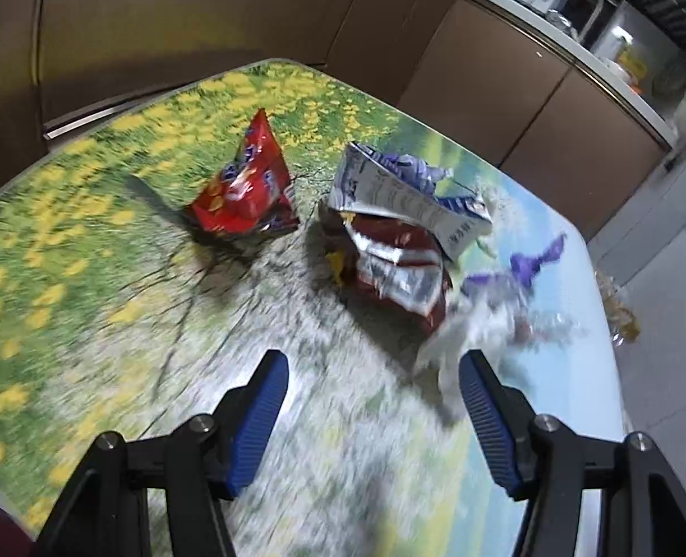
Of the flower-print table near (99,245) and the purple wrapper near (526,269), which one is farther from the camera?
the purple wrapper

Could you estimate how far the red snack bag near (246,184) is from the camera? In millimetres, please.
169 mm

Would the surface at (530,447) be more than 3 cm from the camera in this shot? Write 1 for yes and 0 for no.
1

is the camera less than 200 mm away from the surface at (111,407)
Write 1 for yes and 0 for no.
1

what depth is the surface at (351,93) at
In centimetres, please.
46.0 cm

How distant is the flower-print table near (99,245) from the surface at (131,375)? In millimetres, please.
89 mm

